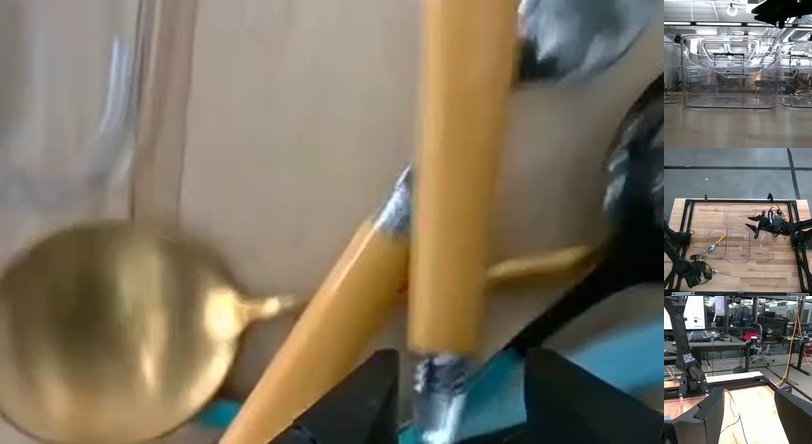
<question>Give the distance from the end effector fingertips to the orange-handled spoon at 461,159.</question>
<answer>about 41mm</answer>
